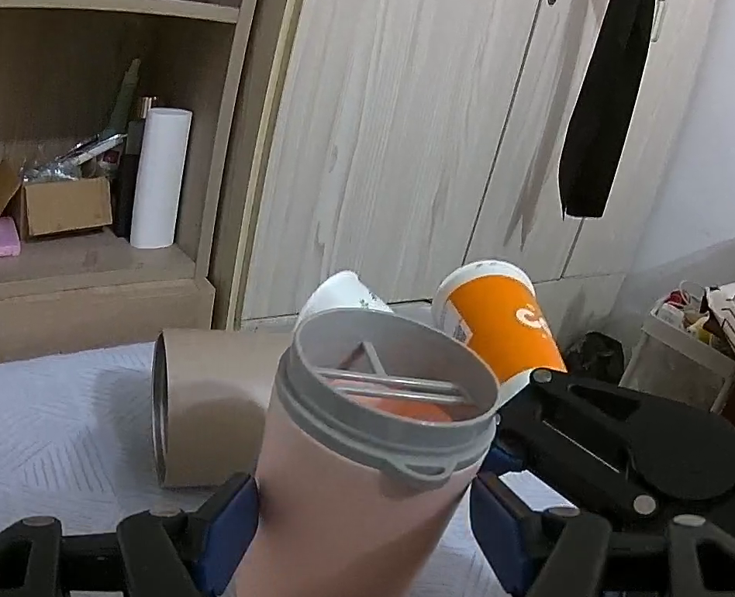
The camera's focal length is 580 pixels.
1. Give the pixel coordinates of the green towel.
not found
2. Is a pink cup visible? Yes or no?
yes
